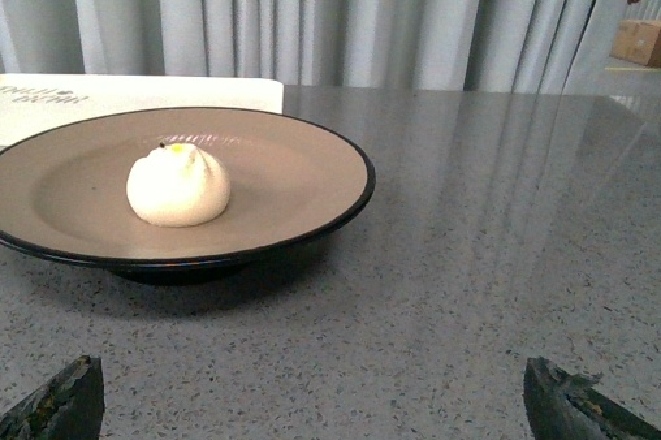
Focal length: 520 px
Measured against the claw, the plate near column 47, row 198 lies left.
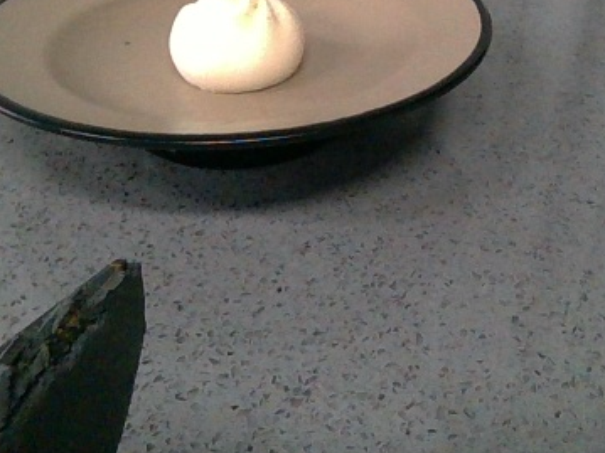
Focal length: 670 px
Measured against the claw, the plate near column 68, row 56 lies left.
